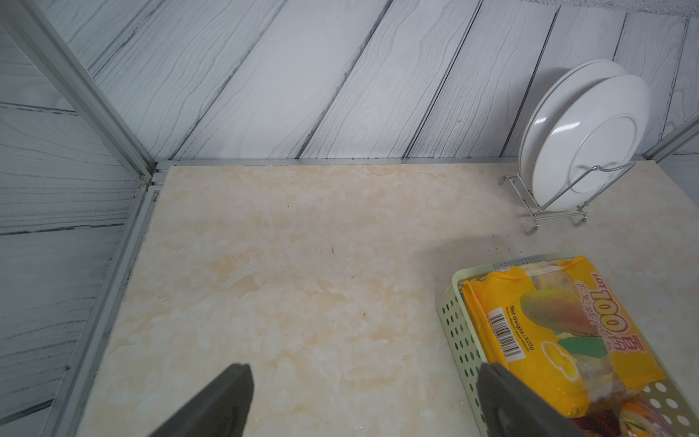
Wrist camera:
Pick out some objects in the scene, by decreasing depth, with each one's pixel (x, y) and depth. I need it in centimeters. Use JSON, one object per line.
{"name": "white plate", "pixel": [582, 77], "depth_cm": 35.3}
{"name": "white plate", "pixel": [604, 126], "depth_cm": 34.7}
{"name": "yellow snack package", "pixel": [557, 326], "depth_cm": 25.0}

